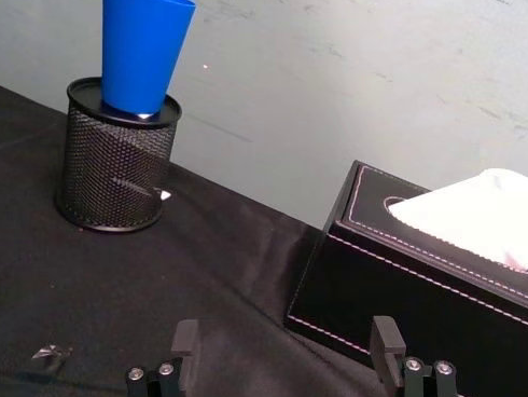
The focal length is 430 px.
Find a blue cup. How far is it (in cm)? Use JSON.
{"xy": [146, 21], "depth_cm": 26.7}
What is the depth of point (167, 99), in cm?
34.2
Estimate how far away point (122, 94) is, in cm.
29.6
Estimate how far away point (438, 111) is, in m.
0.594
